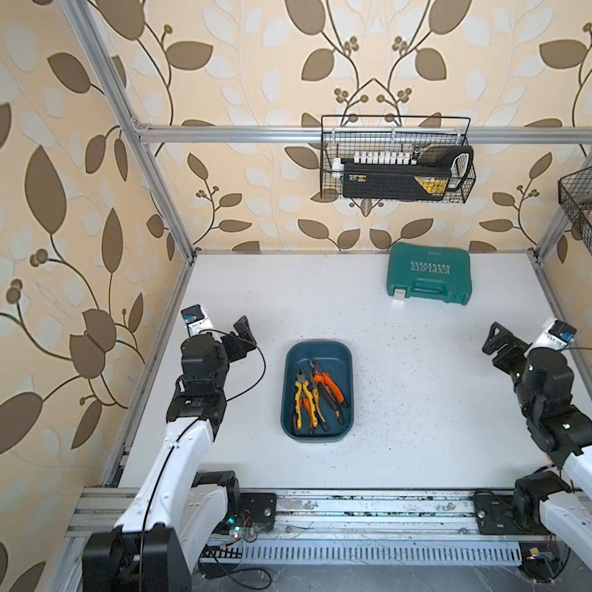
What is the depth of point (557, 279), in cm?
120.7
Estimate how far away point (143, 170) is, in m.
0.999
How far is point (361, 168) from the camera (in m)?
0.852
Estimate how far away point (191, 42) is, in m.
0.810
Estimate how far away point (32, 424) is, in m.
0.658
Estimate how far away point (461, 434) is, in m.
0.865
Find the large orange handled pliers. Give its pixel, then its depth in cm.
(327, 385), 91.5 cm
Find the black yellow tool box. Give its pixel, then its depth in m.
(428, 179), 0.853 m
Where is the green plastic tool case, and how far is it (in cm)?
(414, 270), 112.2 cm
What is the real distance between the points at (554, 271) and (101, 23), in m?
1.388
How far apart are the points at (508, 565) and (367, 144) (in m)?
0.962
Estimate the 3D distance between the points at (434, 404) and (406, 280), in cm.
37.1
